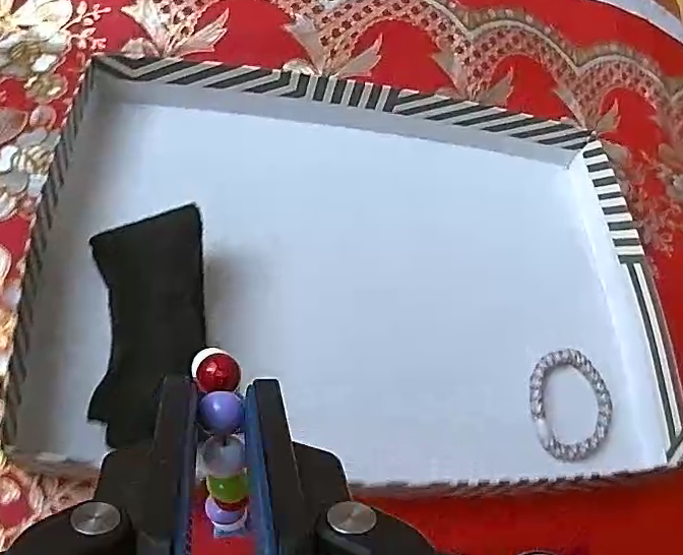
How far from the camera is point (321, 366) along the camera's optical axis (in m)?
0.29

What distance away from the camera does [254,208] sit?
1.086 feet

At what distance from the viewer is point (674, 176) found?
46.7cm

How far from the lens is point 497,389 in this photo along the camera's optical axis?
31.5cm

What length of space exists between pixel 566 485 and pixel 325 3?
336 mm

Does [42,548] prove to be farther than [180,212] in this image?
No

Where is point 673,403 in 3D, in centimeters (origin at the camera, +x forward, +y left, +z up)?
(30.7, -18.6, -6.8)

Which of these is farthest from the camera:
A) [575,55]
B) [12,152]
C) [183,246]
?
[575,55]

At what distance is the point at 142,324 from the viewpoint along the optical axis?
24.0 centimetres

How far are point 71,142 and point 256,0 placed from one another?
179mm

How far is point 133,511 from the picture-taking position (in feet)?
0.25

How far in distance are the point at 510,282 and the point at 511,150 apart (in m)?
0.10

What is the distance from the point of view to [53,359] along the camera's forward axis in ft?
0.83

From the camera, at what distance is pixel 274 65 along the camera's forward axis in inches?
15.46

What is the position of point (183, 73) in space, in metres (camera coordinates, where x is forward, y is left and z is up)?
(0.334, 0.087, 0.116)

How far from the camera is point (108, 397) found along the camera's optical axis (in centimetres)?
23.2

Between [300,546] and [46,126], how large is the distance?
1.060 ft

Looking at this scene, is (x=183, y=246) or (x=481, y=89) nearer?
(x=183, y=246)

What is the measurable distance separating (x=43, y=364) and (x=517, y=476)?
23.0 cm

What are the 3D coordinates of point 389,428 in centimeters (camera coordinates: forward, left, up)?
(28.8, -2.4, -7.0)

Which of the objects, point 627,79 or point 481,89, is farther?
point 627,79

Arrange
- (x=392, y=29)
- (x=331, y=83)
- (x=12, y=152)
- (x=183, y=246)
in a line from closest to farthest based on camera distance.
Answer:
(x=183, y=246), (x=12, y=152), (x=331, y=83), (x=392, y=29)

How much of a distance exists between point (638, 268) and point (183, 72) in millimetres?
291
